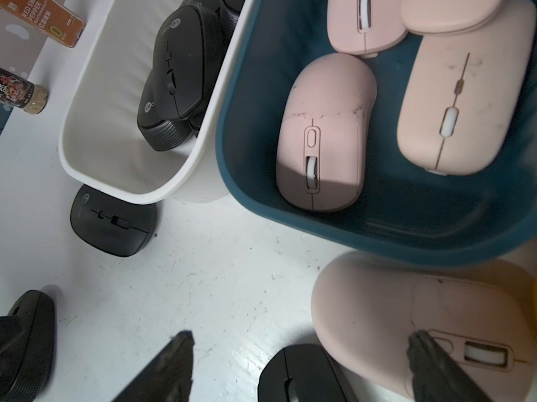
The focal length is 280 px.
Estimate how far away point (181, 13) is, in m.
0.221
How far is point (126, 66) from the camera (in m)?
0.266
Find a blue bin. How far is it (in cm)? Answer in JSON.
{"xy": [421, 217], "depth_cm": 16.7}
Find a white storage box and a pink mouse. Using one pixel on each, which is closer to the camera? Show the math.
White storage box: at (107, 156), depth ≈ 25.3 cm
Pink mouse: at (332, 94), depth ≈ 17.2 cm
Comparison: 17.2 < 25.3
Closer to the camera: pink mouse
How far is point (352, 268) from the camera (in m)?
0.157
